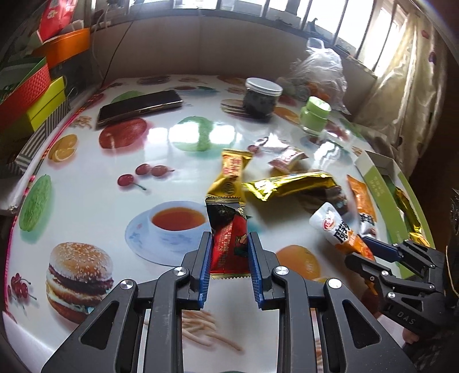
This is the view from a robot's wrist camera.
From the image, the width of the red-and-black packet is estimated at 0.9 in.
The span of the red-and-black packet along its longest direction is 2.1 in.
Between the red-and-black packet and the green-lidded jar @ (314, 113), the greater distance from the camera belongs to the green-lidded jar.
